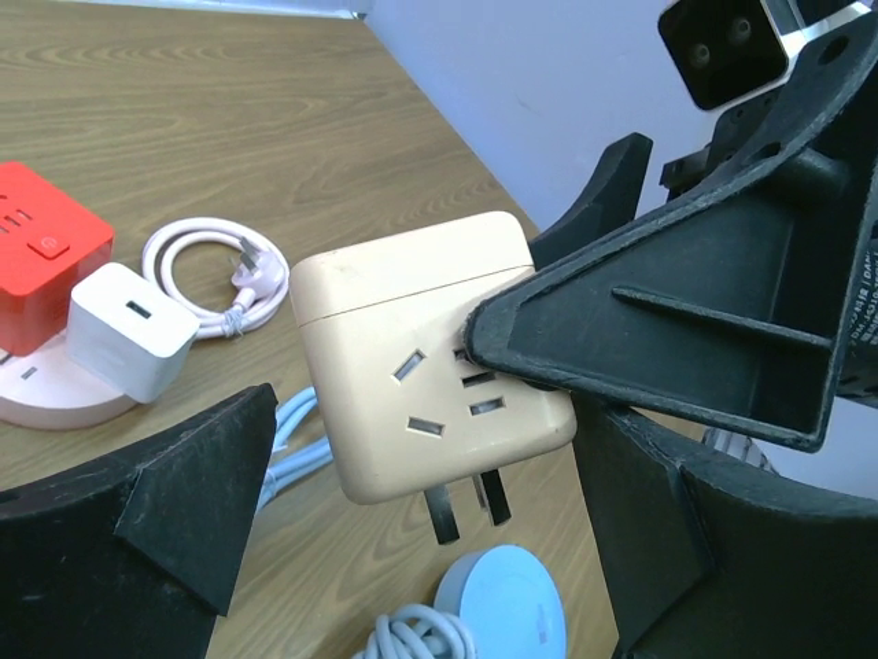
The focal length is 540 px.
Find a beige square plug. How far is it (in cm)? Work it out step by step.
Position in the image: (419, 419)
Endpoints: (398, 235), (465, 476)
Apparent span = √((465 − 398)² + (476 − 235)²) = 250 px
Real span ≈ 5.6 cm
Depth = focal length × real span / apparent span = 540 × 5.6 / 250 = 12.1 cm
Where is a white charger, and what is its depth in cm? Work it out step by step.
Position in the image: (129, 332)
Endpoints: (72, 295), (181, 368)
Apparent span = √((181 − 72)² + (368 − 295)²) = 131 px
Real span ≈ 6.2 cm
Depth = focal length × real span / apparent span = 540 × 6.2 / 131 = 25.6 cm
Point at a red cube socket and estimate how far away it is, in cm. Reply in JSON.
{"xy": [56, 240], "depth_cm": 25.1}
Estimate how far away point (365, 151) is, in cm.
57.7
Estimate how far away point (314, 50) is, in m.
0.626
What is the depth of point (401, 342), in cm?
11.9
